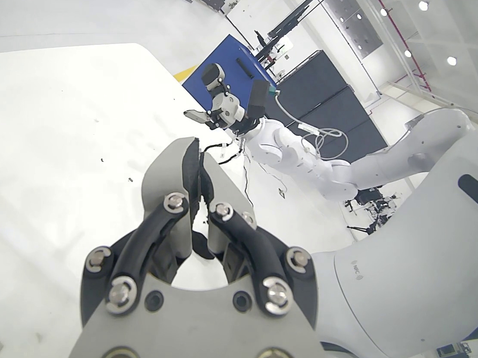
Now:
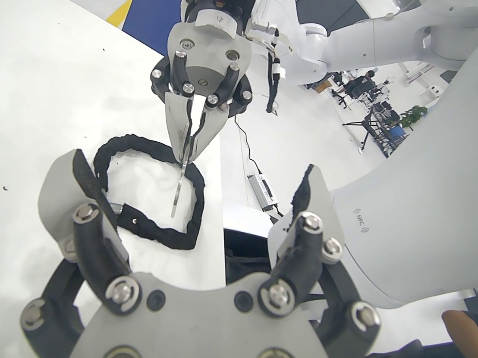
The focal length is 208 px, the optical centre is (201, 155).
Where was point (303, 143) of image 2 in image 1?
[306, 233]
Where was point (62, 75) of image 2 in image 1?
[147, 105]
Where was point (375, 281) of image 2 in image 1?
[366, 329]
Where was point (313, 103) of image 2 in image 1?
[320, 198]
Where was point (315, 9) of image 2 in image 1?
[331, 117]
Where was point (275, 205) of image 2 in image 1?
hidden
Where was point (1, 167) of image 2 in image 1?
[101, 146]
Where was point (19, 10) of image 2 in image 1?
[128, 56]
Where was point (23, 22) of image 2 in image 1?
[130, 64]
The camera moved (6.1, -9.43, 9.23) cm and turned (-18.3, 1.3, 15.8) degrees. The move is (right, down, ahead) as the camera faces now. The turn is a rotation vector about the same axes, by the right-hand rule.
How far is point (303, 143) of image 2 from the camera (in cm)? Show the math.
Same point in image 1: (306, 233)
Lens distortion: small
With the camera's turn undone = (306, 233) rotated by (18.3, -1.3, -15.8) degrees = (303, 135)
Disparity in y = 135 - 143 = -8 px, too small to triangulate
Estimated depth ≈ 256.0 cm
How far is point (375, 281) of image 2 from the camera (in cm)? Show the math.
Same point in image 1: (366, 329)
Lens distortion: too large to triangulate
Estimated depth ≈ 29.1 cm
